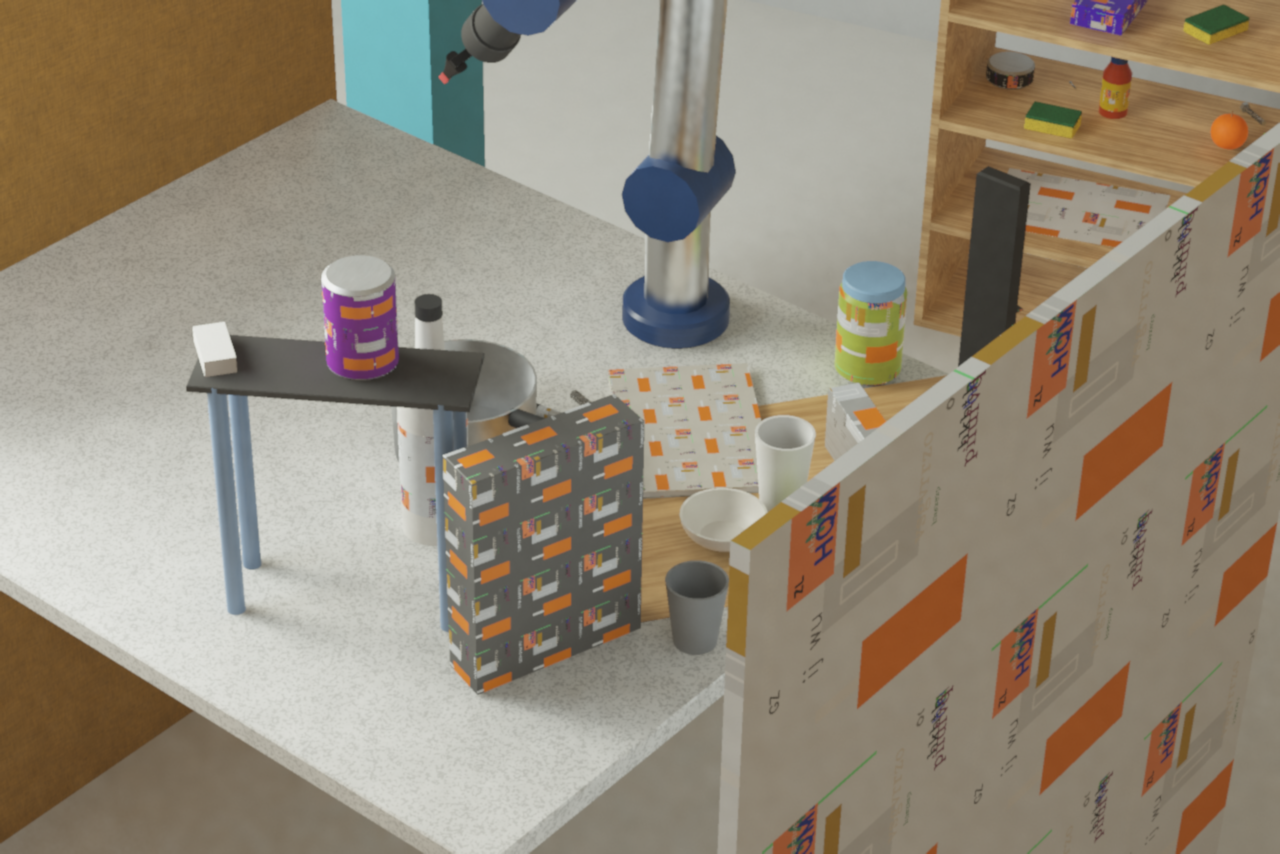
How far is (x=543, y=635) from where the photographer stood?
2.946 metres

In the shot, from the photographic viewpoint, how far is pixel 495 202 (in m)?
3.746

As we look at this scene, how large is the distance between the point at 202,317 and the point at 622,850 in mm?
1049

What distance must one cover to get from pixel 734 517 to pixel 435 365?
0.452 m

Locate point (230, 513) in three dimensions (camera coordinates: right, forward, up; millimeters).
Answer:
(-431, 2959, -91)

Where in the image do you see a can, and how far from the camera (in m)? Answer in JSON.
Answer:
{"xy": [360, 317], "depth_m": 2.829}

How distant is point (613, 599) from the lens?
297.9 centimetres

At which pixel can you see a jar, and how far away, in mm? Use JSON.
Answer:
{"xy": [871, 323], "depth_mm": 3348}

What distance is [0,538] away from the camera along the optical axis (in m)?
3.142

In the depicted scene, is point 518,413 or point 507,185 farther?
point 507,185

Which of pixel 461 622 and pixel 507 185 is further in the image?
pixel 507 185

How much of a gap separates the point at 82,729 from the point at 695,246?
127.6 centimetres

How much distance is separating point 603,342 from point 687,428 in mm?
221

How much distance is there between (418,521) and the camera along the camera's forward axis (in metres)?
3.126

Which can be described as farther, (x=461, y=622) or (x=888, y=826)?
(x=461, y=622)

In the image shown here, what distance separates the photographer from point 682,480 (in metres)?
3.229

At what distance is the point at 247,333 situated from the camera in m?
3.483

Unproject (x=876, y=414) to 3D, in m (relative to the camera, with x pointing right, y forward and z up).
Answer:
(0.270, 3.213, 0.014)

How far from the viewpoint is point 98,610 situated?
304.2 centimetres
